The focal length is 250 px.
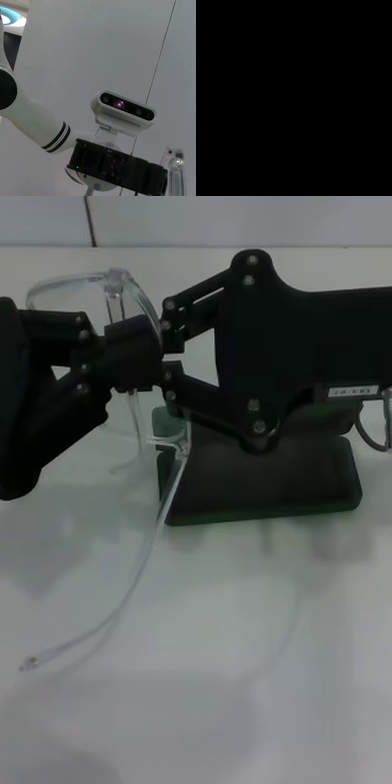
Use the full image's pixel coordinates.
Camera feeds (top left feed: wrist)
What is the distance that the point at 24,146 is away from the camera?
28.21 inches

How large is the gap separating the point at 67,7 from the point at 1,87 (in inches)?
17.04

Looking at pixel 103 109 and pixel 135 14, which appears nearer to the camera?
pixel 103 109

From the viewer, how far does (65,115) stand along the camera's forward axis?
0.711 m

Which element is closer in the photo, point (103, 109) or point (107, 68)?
point (103, 109)

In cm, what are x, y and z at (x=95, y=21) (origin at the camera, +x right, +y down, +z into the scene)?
(-0.6, -21.8, 70.6)

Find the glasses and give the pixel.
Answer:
(175,173)

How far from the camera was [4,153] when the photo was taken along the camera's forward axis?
0.721 meters

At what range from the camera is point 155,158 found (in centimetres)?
69.2

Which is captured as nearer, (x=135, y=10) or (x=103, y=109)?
(x=103, y=109)

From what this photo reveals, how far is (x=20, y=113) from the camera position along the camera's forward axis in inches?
14.74

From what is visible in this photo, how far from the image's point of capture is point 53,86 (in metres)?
0.715

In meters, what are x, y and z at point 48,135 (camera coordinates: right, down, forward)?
(-0.080, 0.061, 0.405)

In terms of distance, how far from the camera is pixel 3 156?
0.720 metres

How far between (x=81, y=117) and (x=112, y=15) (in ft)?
0.989

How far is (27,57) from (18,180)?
13.85 inches

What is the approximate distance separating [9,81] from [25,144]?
0.401 meters

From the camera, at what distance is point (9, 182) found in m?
0.718
